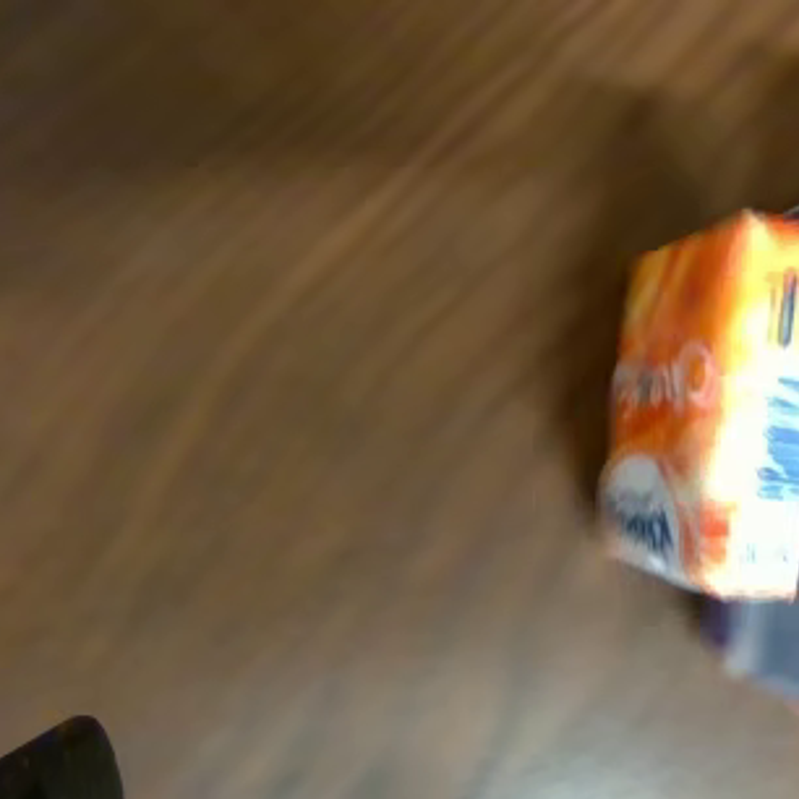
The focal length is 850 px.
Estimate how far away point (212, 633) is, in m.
0.197
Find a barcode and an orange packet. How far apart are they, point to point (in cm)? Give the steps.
Barcode: pixel (797, 400), depth ≈ 16.7 cm
Orange packet: pixel (732, 301), depth ≈ 16.4 cm
Offset in the image plane ≈ 2.3 cm
Depth offset = 16.7 - 16.4 = 0.3 cm
Distance = √(offset in the image plane² + depth offset²) = √(2.3² + 0.3²) = 2.3 cm
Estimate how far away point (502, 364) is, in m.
0.211
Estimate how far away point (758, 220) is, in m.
0.163
